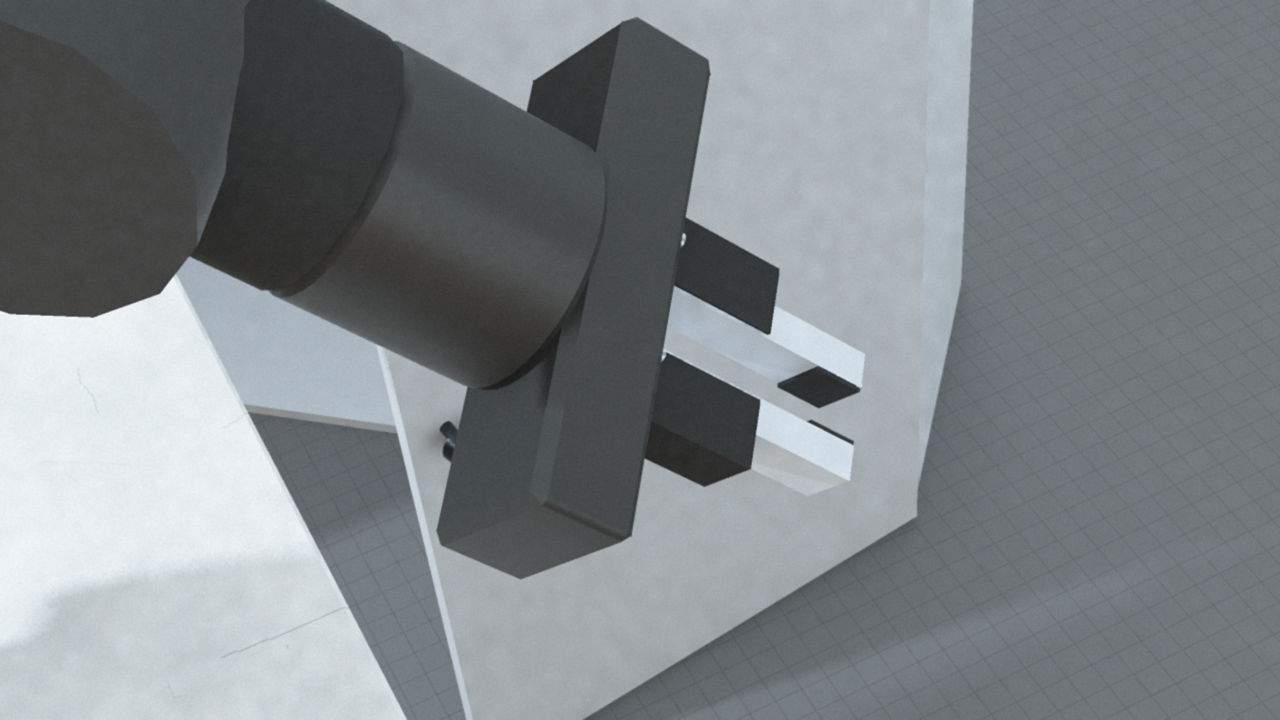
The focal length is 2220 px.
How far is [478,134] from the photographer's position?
0.526m

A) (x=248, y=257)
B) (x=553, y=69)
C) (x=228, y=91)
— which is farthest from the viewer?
(x=553, y=69)

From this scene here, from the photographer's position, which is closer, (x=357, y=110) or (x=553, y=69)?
(x=357, y=110)

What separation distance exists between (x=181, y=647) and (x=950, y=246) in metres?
1.158

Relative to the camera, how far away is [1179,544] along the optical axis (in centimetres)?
187.0

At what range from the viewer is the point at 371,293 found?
52.4 centimetres

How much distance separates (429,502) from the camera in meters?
1.511

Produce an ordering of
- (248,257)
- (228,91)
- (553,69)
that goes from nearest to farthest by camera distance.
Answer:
(228,91), (248,257), (553,69)

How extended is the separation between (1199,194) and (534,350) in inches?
67.45

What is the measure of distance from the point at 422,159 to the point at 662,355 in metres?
0.086

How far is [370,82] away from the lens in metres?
0.511

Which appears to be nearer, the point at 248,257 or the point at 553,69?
the point at 248,257

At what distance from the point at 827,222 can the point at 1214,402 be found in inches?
22.04

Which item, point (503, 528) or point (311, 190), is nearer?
point (311, 190)

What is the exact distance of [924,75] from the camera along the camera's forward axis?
1543 mm

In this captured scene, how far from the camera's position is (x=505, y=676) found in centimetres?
169.2

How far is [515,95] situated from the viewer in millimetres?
1326

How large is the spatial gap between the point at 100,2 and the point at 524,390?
147 mm

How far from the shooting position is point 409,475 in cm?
149.9

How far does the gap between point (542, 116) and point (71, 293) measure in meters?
0.153

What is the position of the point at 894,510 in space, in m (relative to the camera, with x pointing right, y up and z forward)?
(0.216, -0.127, 1.880)

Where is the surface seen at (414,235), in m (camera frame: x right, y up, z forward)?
(-0.053, 0.029, 0.517)

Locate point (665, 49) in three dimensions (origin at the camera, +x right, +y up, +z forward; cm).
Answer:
(0.7, 8.2, 58.8)
